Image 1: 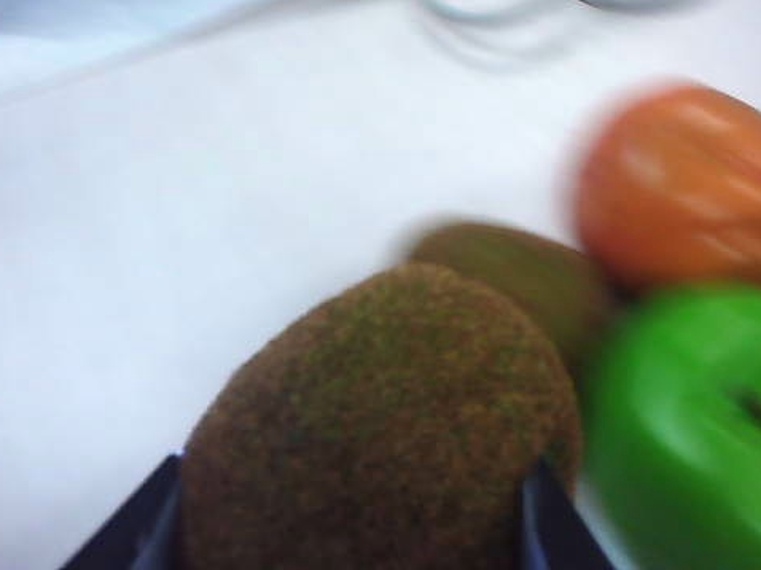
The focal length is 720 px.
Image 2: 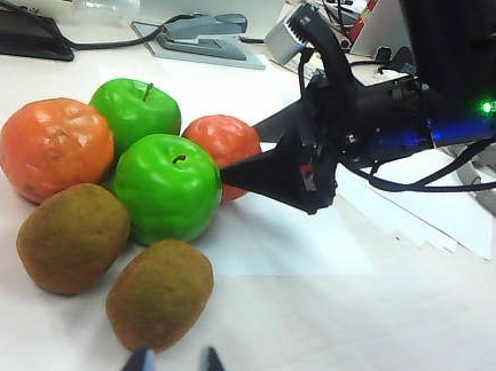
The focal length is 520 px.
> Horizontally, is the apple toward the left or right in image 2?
left
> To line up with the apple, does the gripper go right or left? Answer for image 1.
right
